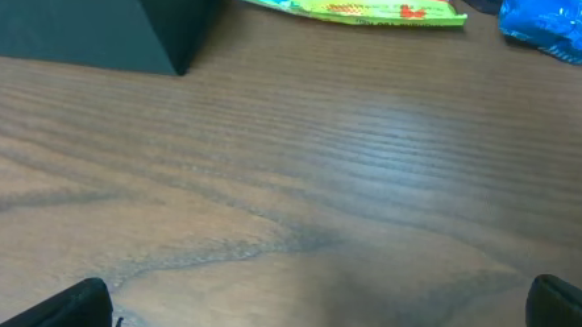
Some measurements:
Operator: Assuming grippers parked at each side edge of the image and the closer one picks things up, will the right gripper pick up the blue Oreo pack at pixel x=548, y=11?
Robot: yes
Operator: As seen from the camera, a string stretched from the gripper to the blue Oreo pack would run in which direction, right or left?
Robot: right
